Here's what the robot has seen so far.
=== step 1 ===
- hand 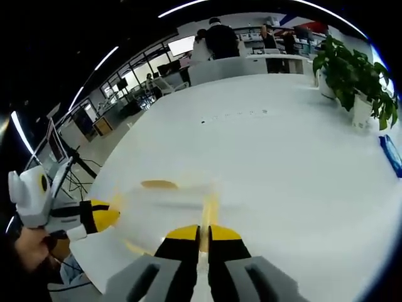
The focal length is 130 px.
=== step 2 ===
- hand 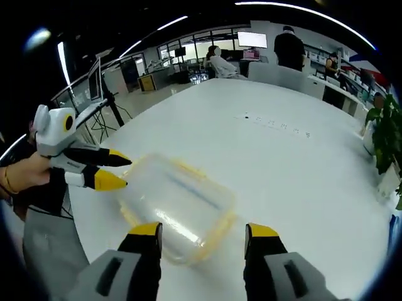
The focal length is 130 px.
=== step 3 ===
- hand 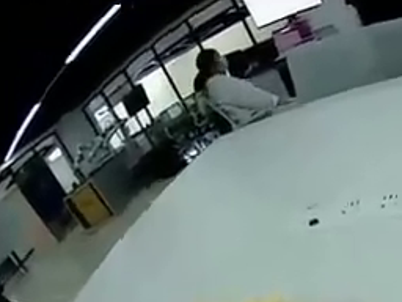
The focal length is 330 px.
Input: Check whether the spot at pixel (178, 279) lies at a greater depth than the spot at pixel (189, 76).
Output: Nope
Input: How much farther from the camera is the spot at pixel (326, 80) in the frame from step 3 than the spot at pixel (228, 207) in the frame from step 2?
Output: 65.7 centimeters
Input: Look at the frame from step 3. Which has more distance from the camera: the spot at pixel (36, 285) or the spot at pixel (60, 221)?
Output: The spot at pixel (60, 221)
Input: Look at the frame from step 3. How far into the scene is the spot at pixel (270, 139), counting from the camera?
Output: 73.9 centimeters
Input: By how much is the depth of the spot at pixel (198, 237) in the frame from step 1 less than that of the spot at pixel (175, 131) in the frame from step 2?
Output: 30.5 centimeters
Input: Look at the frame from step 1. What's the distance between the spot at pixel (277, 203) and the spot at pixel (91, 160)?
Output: 396.9 centimeters
